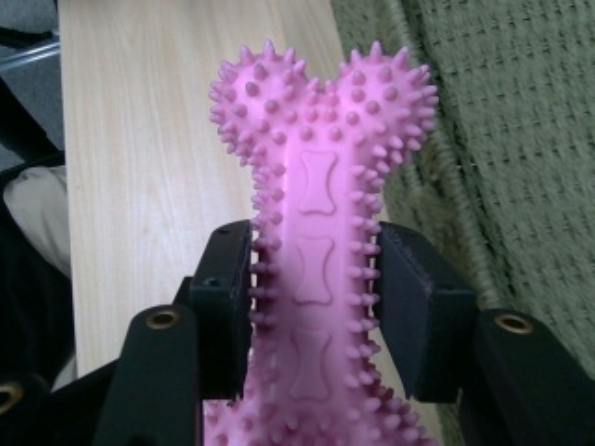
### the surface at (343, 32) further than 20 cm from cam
yes

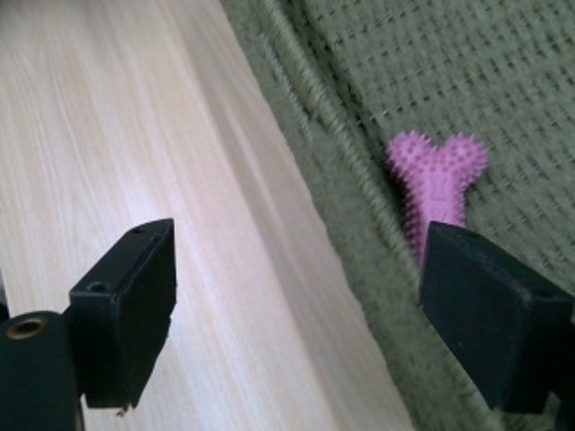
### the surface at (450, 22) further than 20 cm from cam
yes

